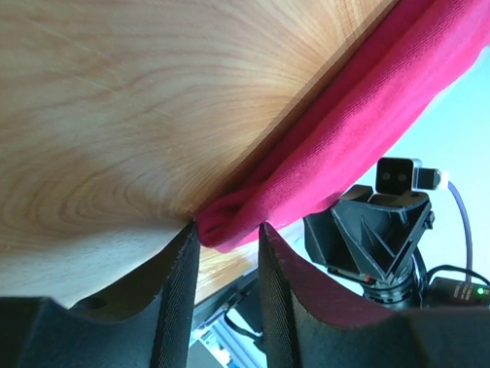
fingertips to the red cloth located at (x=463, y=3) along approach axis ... 3.2 cm
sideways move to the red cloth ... 7.1 cm right
